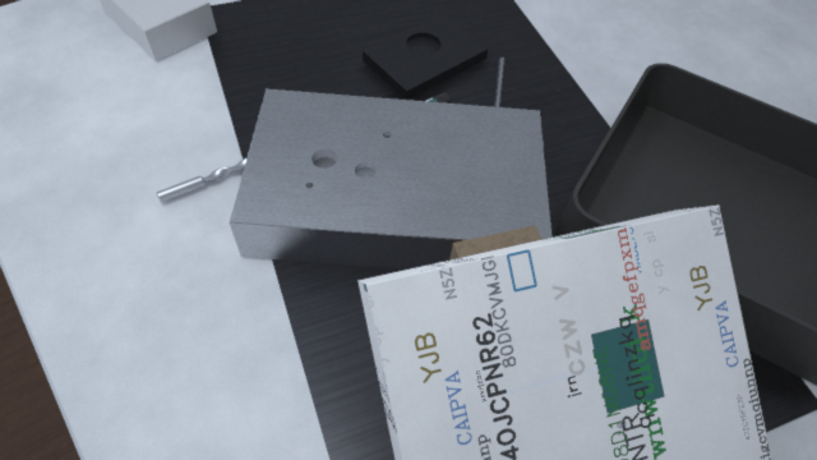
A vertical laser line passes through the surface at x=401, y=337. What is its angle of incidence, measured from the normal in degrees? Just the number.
32
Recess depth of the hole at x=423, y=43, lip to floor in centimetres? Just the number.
0.4
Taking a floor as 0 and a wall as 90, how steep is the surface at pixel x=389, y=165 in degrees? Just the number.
0
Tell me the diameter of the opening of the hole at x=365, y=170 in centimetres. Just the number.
1.3
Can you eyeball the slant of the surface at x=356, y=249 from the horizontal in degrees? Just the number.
90
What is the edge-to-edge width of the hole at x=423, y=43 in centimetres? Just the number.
2.7
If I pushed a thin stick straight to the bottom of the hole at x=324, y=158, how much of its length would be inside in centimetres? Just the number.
0.8
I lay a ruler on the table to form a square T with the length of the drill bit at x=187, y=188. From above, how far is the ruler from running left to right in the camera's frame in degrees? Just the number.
55
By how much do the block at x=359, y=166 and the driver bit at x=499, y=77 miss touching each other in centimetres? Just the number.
2.9
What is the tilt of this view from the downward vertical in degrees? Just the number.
34
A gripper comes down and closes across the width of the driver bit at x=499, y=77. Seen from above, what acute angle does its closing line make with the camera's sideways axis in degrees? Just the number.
4
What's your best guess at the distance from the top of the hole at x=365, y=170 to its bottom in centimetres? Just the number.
0.4
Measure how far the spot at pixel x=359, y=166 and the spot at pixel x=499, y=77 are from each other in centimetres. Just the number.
15.6
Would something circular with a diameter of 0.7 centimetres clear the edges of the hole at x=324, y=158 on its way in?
yes
